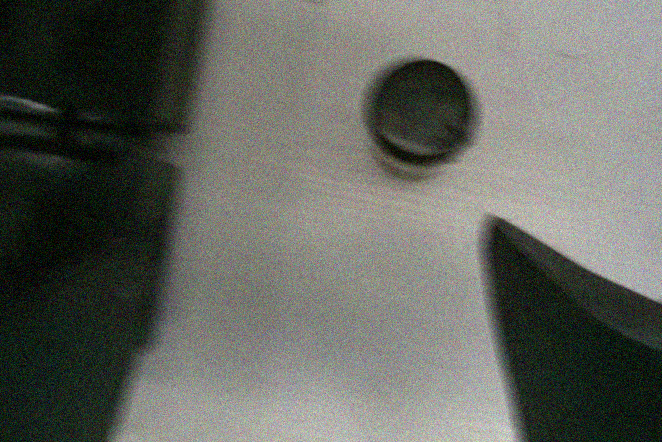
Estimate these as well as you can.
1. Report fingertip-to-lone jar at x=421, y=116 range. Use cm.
8.9 centimetres
